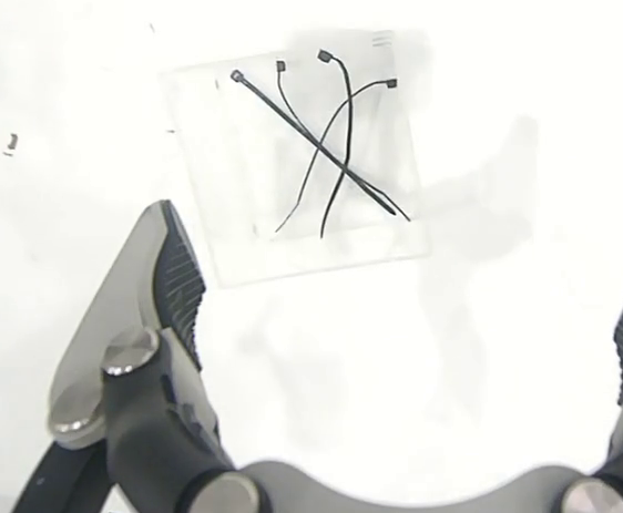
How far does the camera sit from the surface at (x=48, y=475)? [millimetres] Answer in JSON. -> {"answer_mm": 93}
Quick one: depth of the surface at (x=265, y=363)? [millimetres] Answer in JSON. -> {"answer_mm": 292}
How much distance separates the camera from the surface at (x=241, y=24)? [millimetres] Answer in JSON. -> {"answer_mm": 219}
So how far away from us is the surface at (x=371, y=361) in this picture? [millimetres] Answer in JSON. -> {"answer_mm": 278}
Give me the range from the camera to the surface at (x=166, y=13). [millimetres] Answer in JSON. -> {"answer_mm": 224}
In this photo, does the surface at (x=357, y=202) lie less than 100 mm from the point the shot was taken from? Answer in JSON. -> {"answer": false}
